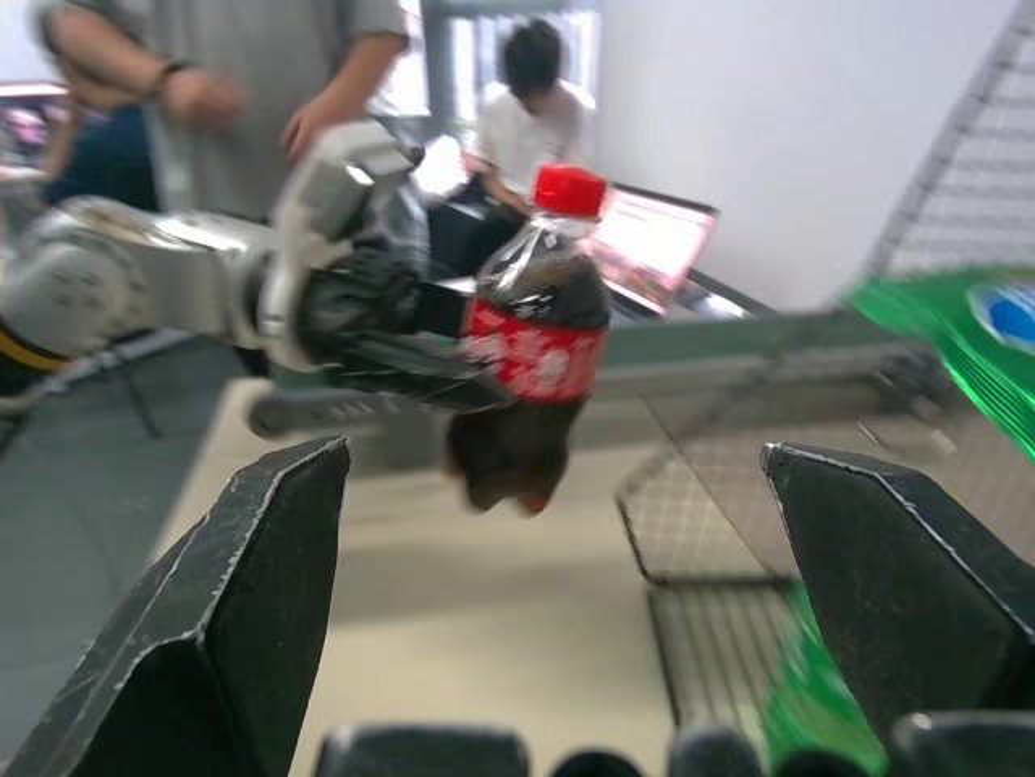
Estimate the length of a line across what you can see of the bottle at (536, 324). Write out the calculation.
Physical span ≈ 16.3 cm
Endpoints: (491, 508), (575, 168)
Span in pixels = √((575 − 491)² + (508 − 168)²) = 350 px
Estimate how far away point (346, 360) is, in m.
0.300
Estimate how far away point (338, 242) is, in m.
0.311
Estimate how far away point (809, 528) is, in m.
0.091
